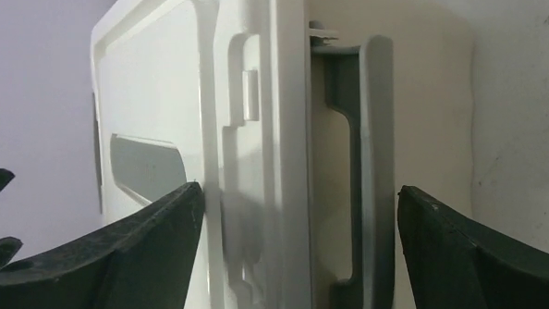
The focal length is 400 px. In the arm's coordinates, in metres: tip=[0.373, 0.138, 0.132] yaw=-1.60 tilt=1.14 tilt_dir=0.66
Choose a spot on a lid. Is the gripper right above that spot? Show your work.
Lid: at (201, 43)
Going straight down, the gripper lands at: (300, 192)
Gap right in the picture ≈ -0.019 m
Gap up in the picture ≈ 0.053 m
Picture right, in the arm's axes = (cos(yaw), sin(yaw)) = (cos(-1.60), sin(-1.60)) = (-0.029, -1.000)
Picture up, in the arm's axes = (-sin(yaw), cos(yaw)) = (1.000, -0.029)
Move = gap right · picture right + gap up · picture up = -0.019 · (-0.029, -1.000) + 0.053 · (1.000, -0.029) = (0.054, 0.017) m
Target = tip + move = (0.373, 0.138) + (0.054, 0.017) = (0.427, 0.155) m
Length of the move = √(0.054² + 0.017²) = 0.057 m
Lined up (within 0.02 m)? 0.057 ≥ 0.02, so no
